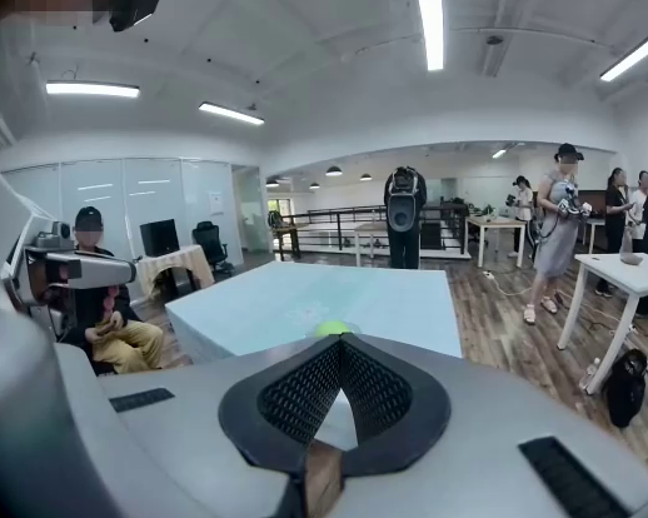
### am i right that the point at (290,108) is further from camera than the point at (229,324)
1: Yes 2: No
1

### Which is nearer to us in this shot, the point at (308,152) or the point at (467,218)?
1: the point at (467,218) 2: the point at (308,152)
1

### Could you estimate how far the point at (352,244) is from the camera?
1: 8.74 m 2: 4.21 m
2

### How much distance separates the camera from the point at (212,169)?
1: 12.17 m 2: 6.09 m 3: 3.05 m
3

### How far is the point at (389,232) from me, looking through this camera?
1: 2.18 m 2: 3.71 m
1

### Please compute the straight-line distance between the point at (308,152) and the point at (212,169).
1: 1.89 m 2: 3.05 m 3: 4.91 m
1

